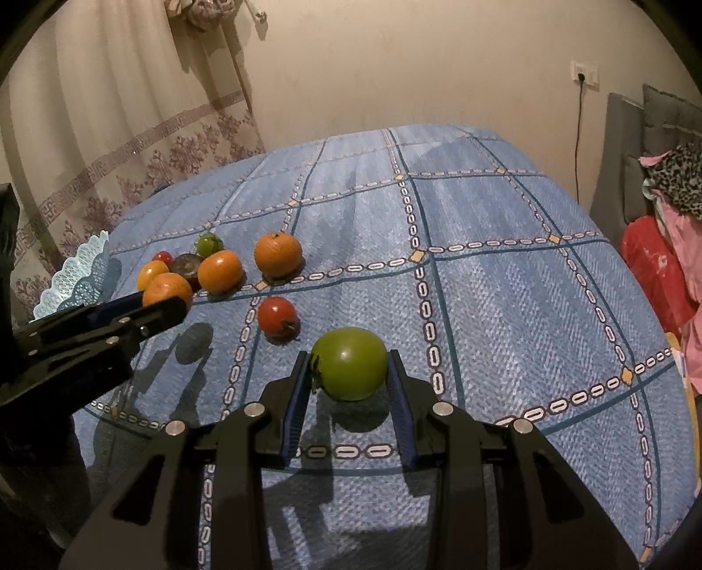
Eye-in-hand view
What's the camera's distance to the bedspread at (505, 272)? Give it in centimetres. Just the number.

16.4

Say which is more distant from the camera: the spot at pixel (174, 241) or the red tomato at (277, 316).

spot at pixel (174, 241)

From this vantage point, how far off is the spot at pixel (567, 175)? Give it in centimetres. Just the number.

91.5

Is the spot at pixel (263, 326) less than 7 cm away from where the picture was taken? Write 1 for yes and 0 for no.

0

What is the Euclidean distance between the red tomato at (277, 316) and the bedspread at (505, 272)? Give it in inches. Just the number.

6.1

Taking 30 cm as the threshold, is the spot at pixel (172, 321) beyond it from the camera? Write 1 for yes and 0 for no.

0

